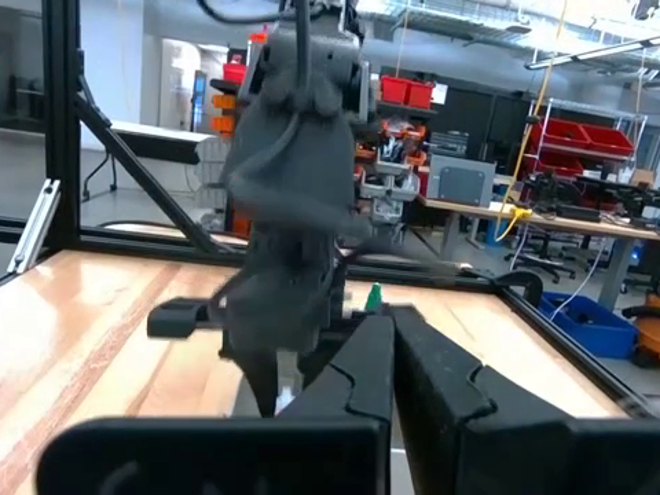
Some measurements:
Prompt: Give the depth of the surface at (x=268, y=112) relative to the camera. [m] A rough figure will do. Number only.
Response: 0.2

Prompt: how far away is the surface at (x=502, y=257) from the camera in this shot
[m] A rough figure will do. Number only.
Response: 3.5

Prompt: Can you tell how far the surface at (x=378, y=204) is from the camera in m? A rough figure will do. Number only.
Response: 2.3

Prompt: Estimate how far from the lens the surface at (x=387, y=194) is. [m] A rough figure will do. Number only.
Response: 2.3

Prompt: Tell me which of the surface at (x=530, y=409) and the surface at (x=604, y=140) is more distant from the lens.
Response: surface at (x=604, y=140)

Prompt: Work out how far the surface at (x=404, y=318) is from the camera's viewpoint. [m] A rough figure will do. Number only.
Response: 0.1

